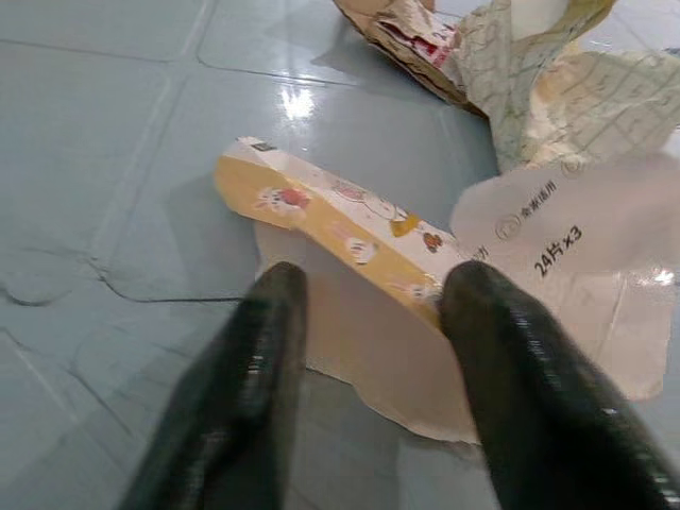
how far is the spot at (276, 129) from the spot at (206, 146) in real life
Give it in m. About 0.027 meters apart.
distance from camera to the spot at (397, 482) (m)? Its depth is about 0.093 meters.
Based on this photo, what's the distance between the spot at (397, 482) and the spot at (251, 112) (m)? I get 0.128 meters.
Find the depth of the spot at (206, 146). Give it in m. 0.139 meters from the camera.
